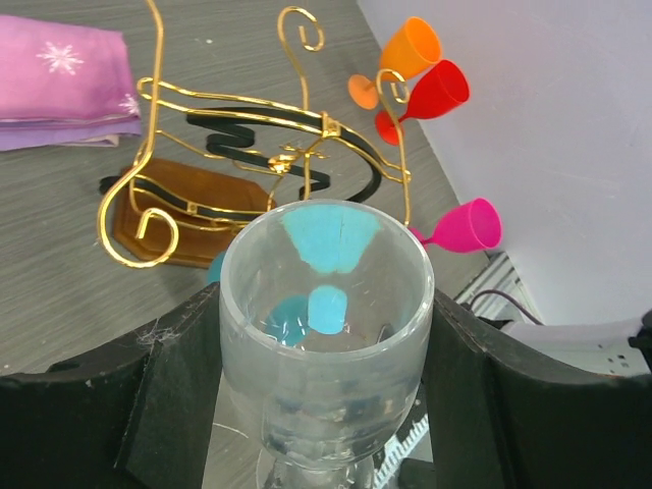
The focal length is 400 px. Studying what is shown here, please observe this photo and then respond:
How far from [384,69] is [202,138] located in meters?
0.330

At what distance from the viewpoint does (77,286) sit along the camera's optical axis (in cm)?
45.0

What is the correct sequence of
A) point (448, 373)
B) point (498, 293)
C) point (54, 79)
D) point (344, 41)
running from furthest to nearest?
point (498, 293), point (344, 41), point (54, 79), point (448, 373)

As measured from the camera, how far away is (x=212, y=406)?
0.120 metres

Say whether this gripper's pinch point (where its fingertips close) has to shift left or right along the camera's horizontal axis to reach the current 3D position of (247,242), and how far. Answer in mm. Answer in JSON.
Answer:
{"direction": "left", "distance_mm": 24}

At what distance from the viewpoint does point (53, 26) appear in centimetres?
47.1

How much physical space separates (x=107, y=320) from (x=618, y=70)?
33.05 inches

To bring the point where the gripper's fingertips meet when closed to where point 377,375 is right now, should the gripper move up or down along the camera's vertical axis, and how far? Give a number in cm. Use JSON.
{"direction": "down", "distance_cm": 1.8}

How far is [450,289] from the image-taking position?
31.50 inches

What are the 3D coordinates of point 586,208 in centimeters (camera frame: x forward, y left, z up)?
(76.6, -50.3, 7.4)

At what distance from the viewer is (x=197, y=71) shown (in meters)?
0.597

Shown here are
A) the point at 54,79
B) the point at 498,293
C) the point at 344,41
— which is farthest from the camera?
the point at 498,293

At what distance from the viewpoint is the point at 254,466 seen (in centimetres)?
51.1

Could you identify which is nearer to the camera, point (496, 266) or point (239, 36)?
point (239, 36)

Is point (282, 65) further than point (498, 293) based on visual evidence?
No

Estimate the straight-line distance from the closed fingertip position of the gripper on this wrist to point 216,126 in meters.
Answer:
0.216

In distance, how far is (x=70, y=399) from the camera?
0.051 meters

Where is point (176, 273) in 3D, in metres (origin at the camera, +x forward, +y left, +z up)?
(0.513, 0.193, -0.035)

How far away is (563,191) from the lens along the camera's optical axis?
78.2 cm

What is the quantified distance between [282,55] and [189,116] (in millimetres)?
461

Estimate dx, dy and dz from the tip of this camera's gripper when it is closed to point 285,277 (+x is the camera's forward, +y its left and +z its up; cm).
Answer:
(0.5, 1.3, 0.5)

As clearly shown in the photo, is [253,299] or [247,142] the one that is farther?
[247,142]

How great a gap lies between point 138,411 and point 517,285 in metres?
0.983

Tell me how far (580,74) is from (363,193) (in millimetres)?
508

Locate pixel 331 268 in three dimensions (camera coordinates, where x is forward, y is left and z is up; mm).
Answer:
(157, -2, -9)

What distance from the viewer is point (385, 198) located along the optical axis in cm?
75.6

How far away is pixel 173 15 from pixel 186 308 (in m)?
0.638
